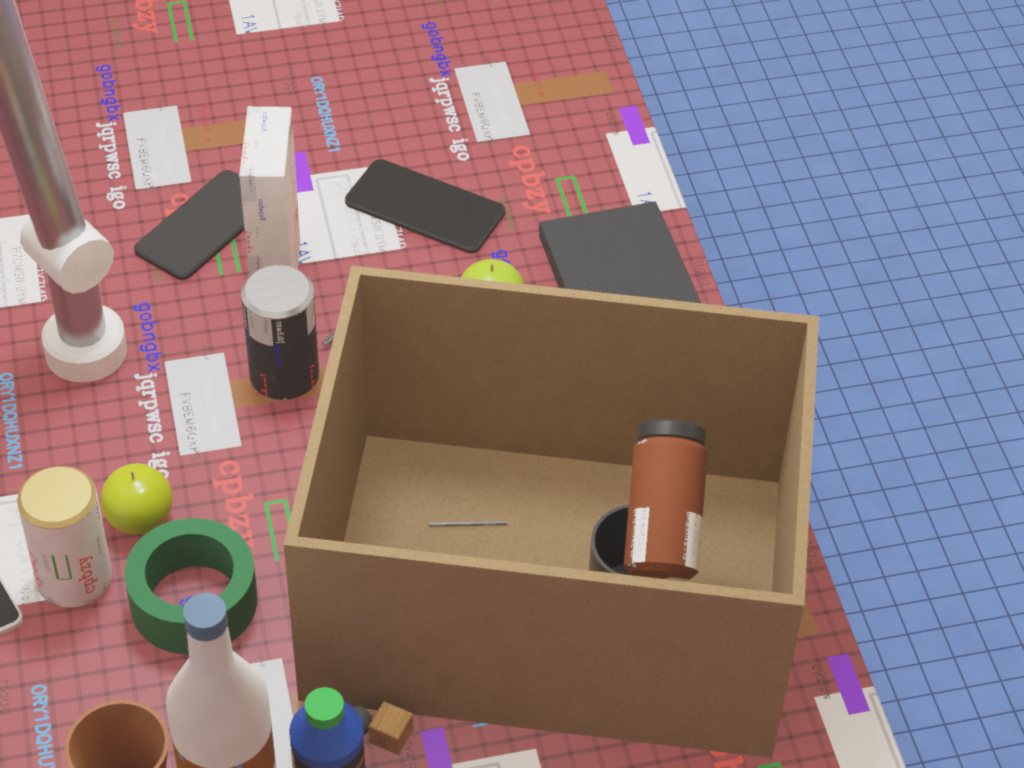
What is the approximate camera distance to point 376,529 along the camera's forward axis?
1990mm

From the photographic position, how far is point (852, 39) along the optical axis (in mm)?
3532

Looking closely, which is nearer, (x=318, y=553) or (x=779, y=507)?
(x=318, y=553)

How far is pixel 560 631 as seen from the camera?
1748 mm

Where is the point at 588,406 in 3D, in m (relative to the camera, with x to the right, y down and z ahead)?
(0.068, 0.020, 1.989)

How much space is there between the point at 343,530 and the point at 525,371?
0.703ft

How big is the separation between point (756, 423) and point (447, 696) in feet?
1.24

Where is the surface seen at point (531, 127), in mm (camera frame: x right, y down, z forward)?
(21, -270, 2344)

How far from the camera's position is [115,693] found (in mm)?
1875

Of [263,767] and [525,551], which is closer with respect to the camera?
[263,767]

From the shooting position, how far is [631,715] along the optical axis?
1.83 metres

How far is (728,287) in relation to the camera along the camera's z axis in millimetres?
3172

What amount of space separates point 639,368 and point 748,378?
3.74 inches

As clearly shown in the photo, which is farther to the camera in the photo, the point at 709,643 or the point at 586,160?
the point at 586,160

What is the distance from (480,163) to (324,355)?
1.005ft

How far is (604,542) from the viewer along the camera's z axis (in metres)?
1.92

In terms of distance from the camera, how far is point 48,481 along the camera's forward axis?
1.87 meters

